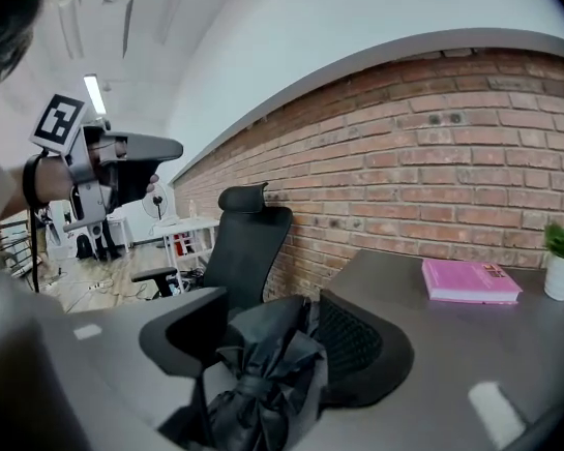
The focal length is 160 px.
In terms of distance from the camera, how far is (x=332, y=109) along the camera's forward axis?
0.51 meters

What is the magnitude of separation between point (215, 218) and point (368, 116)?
144.5 cm

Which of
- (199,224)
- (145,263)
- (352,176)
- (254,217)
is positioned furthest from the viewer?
(145,263)

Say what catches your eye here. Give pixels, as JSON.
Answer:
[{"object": "folded umbrella", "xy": [254, 397]}, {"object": "pink book", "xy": [471, 281]}]

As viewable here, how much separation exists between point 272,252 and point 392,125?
2.162 ft

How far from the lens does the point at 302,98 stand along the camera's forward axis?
58.2 cm

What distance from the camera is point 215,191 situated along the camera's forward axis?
1360 millimetres

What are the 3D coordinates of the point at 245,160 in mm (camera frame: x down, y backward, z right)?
(-428, -959, -238)

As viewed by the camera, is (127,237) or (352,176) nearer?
(352,176)

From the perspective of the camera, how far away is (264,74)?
529mm

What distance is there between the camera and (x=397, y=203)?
0.45 metres

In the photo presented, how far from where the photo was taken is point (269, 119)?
745 millimetres

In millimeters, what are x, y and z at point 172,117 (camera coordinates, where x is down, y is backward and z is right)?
(-1874, -1977, -1907)

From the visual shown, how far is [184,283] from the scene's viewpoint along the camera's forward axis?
1316mm

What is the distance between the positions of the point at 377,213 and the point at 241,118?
79.8 cm

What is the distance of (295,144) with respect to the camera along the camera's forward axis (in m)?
0.67

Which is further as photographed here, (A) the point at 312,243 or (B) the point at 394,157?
(A) the point at 312,243

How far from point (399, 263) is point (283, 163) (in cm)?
64.9
